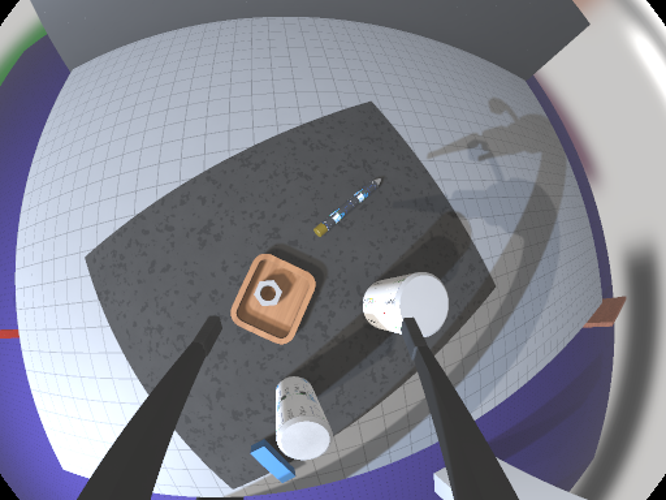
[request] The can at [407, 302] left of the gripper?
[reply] No.
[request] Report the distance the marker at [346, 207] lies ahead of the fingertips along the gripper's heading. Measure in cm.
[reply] 26.6 cm.
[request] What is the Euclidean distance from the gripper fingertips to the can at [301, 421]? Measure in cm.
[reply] 13.6 cm.
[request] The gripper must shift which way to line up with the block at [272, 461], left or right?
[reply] Left.
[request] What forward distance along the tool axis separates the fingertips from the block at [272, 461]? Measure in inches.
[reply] 1.6 in.
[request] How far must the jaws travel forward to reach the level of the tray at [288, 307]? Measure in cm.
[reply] 18.6 cm.
